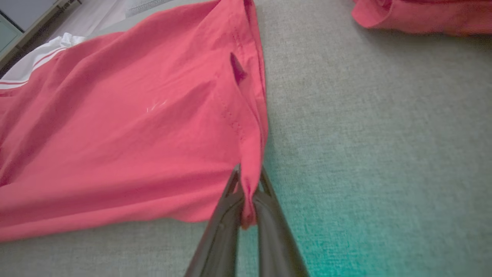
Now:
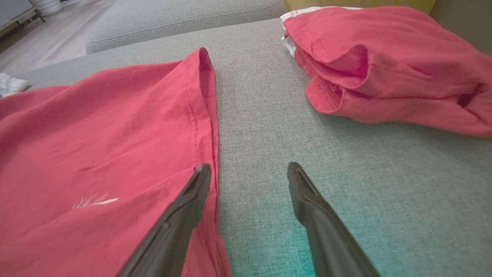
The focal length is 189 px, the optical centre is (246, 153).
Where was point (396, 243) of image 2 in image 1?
[444, 141]
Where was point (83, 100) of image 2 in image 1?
[140, 43]
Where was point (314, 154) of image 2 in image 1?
[360, 69]
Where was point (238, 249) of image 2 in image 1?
[287, 147]
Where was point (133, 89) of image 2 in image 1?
[182, 30]
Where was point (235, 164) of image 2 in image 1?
[281, 82]
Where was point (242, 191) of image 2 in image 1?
[289, 104]
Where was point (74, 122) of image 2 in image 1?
[135, 64]
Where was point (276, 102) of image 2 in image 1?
[320, 27]
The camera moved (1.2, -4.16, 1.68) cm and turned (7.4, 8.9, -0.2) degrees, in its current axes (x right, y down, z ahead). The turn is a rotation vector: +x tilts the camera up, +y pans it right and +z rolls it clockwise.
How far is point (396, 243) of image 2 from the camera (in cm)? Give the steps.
Same point in image 1: (444, 141)
Lens distortion: too large to triangulate
Estimated depth ≈ 10.0 cm
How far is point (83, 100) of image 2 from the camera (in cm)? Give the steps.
Same point in image 1: (140, 43)
Lens distortion: small
With the camera's turn undone = (140, 43) rotated by (-7.4, -8.9, 0.2) degrees = (107, 64)
Parallax in y = 64 - 100 = -36 px
Pixels from centre = 64 - 153 = -89 px
Depth = (focal length × move down - pixels from centre × move ahead) / parallax = (189 × (-4.16) - (-89) × 1.68) / (-36) = (-786.24 - (-149.52)) / (-36) = -636.72 / (-36) = 17.7 cm
